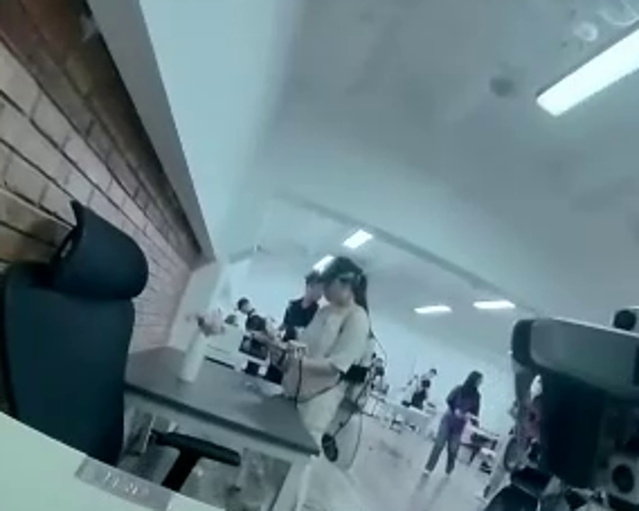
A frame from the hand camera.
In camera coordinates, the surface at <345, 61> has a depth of 2.73 m.
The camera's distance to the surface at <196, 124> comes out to 0.96 m.
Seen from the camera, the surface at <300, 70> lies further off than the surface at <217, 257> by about 0.55 m.
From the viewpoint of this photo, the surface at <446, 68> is 2.44 m away.
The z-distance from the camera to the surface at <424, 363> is 4.21 m.
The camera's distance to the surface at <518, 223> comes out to 2.97 m.
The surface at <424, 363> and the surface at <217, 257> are 3.09 m apart.
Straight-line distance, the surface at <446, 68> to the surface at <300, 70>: 1.17 m.
